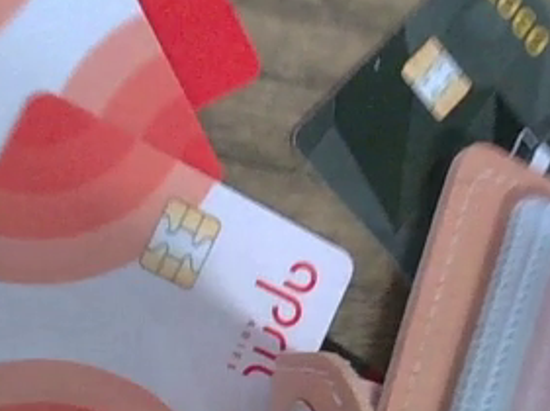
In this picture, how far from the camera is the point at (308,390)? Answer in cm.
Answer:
8.9 cm
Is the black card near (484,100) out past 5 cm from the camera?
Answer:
yep
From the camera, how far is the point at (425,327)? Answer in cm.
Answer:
11.9 cm
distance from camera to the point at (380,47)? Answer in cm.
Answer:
12.9 cm
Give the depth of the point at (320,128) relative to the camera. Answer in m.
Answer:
0.124 m
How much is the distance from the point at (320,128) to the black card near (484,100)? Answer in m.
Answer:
0.031 m
